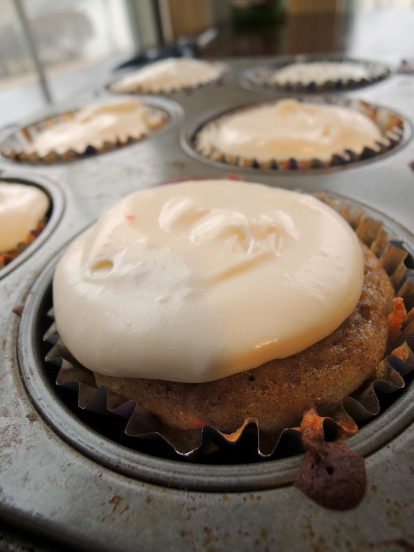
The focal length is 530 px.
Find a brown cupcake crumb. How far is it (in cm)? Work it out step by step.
Position in the image: (330, 469)
Opposite edges: (303, 416), (349, 509)
Apparent size = √((349 - 303)² + (509 - 416)²) = 104 px
Actual size ≈ 1.6 cm
Distance = focal length · actual size / apparent size = 530 · 1.6 / 104 = 8.2 cm
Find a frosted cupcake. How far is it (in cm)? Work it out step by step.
Position in the image: (225, 304)
Opposite edges: (53, 288), (385, 318)
Apparent size = √((385 - 53)² + (318 - 288)²) = 333 px
Actual size ≈ 6.2 cm
Distance = focal length · actual size / apparent size = 530 · 6.2 / 333 = 9.9 cm
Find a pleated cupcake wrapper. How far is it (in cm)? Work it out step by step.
Position in the image: (338, 158)
Opposite edges: (194, 148), (403, 130)
Apparent size = √((403 - 194)² + (148 - 130)²) = 210 px
Actual size ≈ 6.6 cm
Distance = focal length · actual size / apparent size = 530 · 6.6 / 210 = 16.7 cm
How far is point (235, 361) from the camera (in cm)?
9.2
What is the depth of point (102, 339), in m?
0.10
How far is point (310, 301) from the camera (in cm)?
9.6
